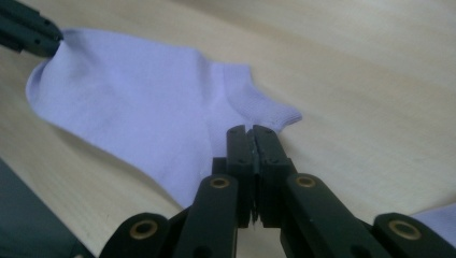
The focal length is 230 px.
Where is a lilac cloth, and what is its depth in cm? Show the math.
Location: (131, 91)
Endpoints: (125, 161), (195, 50)
Size in pixels = sqrt((195 - 125)**2 + (161 - 50)**2) = 131 px
Physical size ~ 8.9 cm
Depth = focal length * physical size / size in pixels = 230 * 8.9 / 131 = 15.6 cm
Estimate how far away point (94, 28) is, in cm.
20.3
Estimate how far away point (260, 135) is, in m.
0.095
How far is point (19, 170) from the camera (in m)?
0.169
